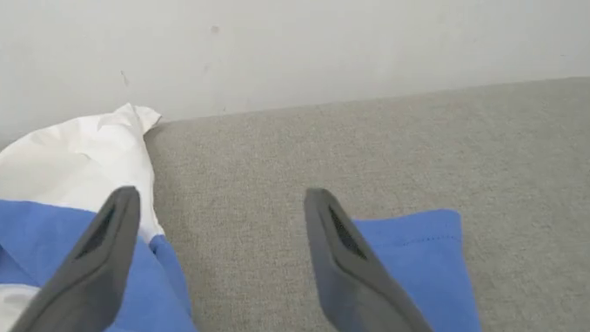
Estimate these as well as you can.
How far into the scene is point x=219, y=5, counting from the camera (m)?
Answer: I'd estimate 0.483 m.
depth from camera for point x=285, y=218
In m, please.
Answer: 0.286 m from the camera.
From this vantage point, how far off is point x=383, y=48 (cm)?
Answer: Its depth is about 55.0 cm.
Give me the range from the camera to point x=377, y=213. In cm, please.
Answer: Around 29.1 cm.
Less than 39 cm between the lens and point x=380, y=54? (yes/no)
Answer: no
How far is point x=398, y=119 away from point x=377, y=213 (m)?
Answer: Just about 0.132 m.
